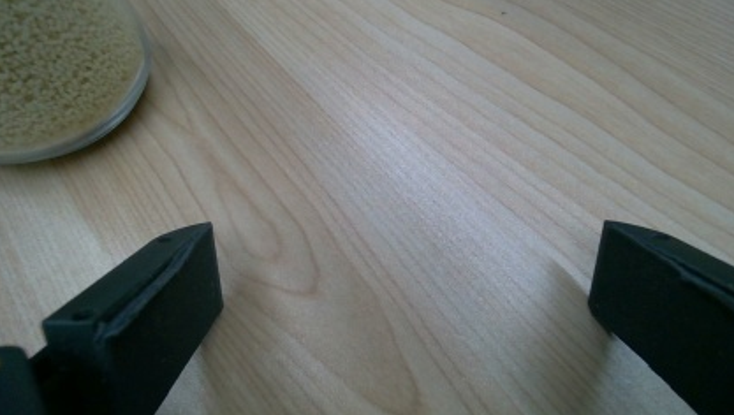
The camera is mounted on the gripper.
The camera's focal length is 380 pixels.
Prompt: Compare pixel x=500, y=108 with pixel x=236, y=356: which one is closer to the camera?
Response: pixel x=236, y=356

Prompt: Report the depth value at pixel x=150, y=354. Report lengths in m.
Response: 0.062

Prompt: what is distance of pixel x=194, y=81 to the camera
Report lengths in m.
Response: 0.146

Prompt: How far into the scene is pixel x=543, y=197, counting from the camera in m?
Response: 0.124

